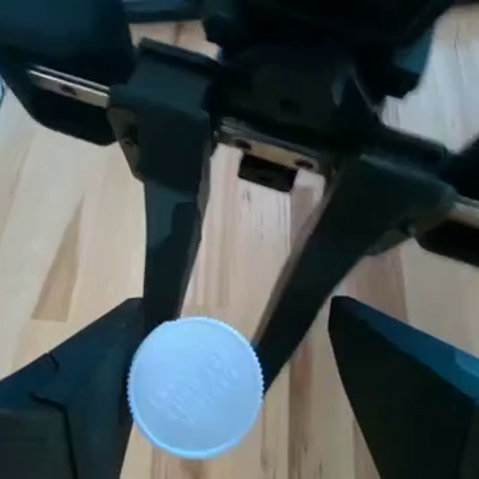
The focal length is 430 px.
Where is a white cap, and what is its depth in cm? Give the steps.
Location: (193, 378)
Edges: (128, 387), (262, 387)
Apparent span = 262 − 128 = 134 px
Physical span ≈ 2.7 cm
Depth = focal length × physical span ÷ apparent span = 430 × 2.7 ÷ 134 = 8.7 cm
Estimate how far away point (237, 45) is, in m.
0.124
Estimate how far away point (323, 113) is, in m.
0.120
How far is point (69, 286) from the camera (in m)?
0.372
